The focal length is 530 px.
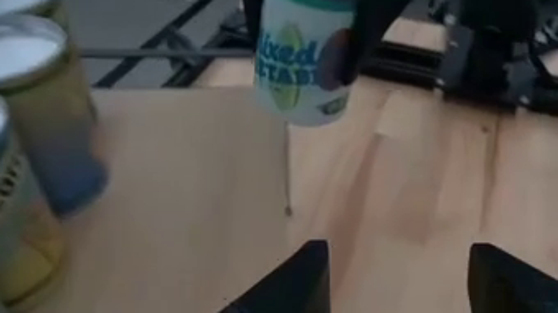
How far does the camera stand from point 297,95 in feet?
1.02

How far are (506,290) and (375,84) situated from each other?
2.148 feet

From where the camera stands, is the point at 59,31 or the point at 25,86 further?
the point at 59,31

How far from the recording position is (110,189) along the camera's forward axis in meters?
0.35

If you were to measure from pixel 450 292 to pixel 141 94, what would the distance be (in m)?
0.31

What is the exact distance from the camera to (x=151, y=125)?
40.6 cm

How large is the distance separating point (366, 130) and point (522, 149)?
0.622ft

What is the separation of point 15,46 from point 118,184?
0.10 metres

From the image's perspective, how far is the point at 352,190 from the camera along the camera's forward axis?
0.56 m

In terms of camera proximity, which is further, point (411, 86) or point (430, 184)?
point (411, 86)

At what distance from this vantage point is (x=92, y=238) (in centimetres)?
32.4

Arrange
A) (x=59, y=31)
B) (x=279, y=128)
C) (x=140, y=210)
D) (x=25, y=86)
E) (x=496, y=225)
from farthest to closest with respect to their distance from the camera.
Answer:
(x=496, y=225) > (x=279, y=128) > (x=140, y=210) > (x=59, y=31) > (x=25, y=86)

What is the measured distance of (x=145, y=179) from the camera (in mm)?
361

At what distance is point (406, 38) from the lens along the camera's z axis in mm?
804

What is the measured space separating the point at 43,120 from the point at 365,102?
17.87 inches

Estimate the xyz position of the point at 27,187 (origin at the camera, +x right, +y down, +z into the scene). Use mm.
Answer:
(-115, 15, 266)

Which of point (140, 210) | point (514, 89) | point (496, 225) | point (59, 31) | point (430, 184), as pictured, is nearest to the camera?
point (59, 31)

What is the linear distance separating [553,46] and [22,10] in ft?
2.38

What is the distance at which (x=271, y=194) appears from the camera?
34.7 centimetres

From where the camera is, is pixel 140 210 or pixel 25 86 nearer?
pixel 25 86

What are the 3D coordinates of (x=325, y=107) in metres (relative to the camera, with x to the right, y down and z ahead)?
(0.028, -0.029, 0.313)

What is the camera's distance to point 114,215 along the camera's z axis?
0.34 m

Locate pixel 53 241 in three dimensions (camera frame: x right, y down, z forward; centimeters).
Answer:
(-11.5, 4.5, 29.3)
